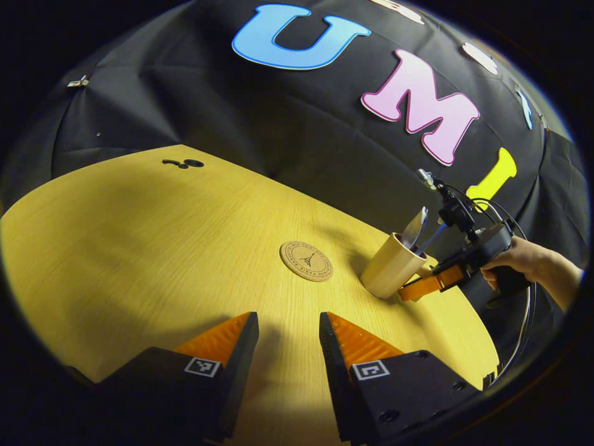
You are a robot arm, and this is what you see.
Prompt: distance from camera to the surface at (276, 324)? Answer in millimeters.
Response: 170 mm

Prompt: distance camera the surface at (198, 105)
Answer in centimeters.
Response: 41.9 cm

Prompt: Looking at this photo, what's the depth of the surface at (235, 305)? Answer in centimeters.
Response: 17.0 cm

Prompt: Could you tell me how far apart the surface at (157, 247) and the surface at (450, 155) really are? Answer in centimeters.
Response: 71.6 cm

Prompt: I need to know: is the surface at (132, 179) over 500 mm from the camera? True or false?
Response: false

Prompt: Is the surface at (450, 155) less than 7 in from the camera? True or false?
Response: false

